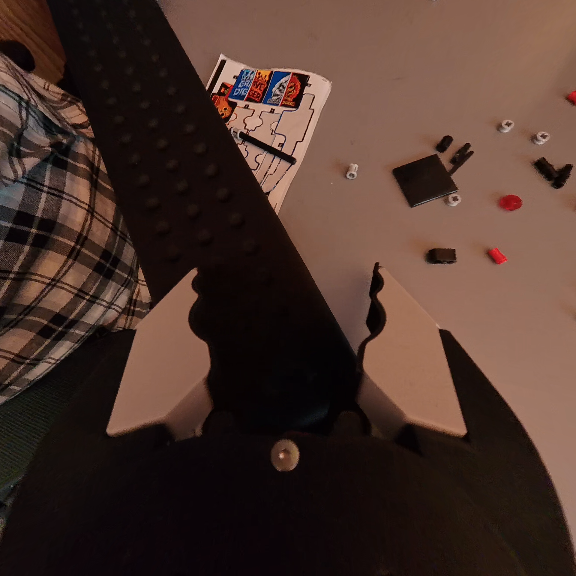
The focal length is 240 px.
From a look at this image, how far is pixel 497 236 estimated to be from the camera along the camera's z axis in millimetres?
156

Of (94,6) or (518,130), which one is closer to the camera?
(518,130)

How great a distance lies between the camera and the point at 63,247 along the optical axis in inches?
8.86

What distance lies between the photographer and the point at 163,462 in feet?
0.157

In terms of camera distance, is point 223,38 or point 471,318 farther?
point 223,38

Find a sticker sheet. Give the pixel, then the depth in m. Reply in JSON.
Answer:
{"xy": [280, 124], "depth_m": 0.196}

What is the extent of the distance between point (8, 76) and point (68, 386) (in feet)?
0.900

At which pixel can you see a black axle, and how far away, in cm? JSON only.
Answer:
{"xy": [268, 149], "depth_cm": 18.8}

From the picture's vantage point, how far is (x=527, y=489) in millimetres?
48

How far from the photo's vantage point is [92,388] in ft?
0.217

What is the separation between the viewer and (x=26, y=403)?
0.844 ft

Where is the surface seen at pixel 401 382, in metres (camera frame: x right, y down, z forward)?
(0.032, 0.027, 0.068)

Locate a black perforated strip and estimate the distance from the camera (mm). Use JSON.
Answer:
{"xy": [162, 156], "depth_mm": 177}

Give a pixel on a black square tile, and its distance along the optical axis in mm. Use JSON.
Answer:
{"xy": [424, 181], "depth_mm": 168}

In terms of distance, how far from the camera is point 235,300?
0.475 feet

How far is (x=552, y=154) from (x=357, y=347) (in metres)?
0.187

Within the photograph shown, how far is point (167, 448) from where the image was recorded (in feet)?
0.165

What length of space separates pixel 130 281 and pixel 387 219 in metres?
0.291

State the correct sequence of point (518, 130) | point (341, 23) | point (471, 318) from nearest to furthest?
point (471, 318), point (518, 130), point (341, 23)

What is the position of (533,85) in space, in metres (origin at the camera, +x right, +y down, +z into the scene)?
(0.181, -0.149, 0.178)

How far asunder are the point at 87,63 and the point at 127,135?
9.5 centimetres
